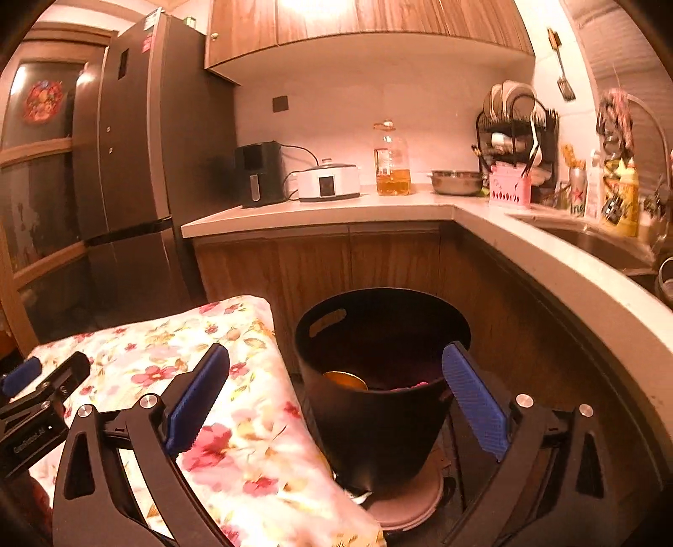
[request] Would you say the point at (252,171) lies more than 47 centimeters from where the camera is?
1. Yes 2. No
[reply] 1
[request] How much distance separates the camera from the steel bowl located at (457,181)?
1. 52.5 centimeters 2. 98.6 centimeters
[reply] 2
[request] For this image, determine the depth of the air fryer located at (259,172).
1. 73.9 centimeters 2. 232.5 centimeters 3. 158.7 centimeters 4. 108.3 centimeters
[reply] 4
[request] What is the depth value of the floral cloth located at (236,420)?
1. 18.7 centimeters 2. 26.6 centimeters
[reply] 2
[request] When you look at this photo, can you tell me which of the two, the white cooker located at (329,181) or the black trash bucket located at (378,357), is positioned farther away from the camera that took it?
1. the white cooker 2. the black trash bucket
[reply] 1
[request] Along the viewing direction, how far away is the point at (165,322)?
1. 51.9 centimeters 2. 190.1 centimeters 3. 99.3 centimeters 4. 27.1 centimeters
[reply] 1
